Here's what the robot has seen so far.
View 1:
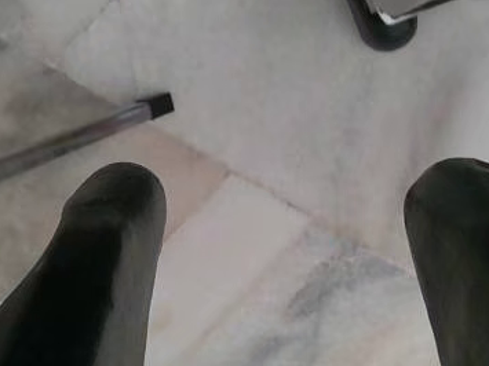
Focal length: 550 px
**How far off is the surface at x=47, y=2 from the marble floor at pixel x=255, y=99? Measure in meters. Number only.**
0.231

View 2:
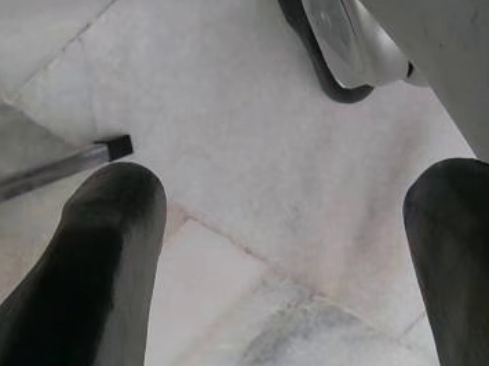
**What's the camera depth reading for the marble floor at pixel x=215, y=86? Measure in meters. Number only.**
0.563

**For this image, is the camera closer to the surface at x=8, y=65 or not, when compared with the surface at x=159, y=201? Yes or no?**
No

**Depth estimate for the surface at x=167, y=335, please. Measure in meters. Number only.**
0.645

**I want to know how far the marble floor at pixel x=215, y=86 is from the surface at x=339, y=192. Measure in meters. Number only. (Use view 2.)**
0.173

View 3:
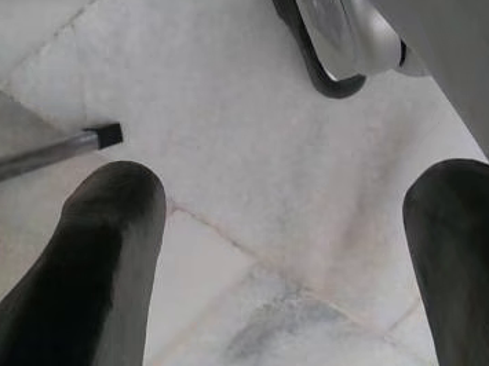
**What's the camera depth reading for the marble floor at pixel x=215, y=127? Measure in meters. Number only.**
0.574

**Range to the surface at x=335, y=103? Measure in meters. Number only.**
0.567

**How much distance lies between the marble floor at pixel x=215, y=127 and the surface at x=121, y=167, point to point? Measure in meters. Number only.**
0.473

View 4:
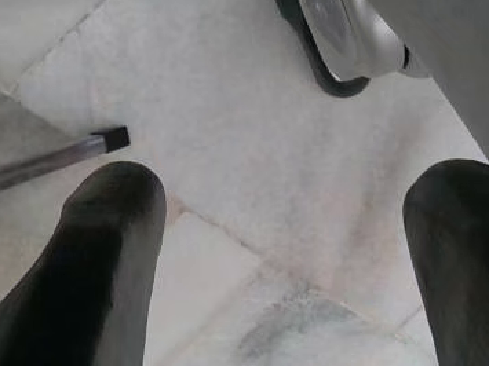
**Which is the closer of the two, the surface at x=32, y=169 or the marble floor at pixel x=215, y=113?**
surface at x=32, y=169

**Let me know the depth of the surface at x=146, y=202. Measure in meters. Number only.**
0.095

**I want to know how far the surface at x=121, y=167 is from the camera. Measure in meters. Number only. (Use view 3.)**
0.104

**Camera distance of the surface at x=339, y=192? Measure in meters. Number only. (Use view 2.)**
0.596

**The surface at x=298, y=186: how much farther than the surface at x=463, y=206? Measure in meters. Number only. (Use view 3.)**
0.507

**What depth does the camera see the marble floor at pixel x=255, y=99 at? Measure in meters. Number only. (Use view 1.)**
0.582

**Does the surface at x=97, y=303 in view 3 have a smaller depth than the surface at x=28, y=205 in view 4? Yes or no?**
Yes

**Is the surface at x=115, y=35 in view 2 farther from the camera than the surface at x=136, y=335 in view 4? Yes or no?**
Yes

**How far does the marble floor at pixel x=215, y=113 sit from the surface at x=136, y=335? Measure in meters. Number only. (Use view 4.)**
0.495

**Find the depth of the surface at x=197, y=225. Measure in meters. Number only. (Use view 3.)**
0.606

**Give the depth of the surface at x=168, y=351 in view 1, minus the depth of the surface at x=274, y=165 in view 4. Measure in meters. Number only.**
0.107

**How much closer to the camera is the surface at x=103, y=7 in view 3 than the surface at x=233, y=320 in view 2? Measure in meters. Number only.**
0.104

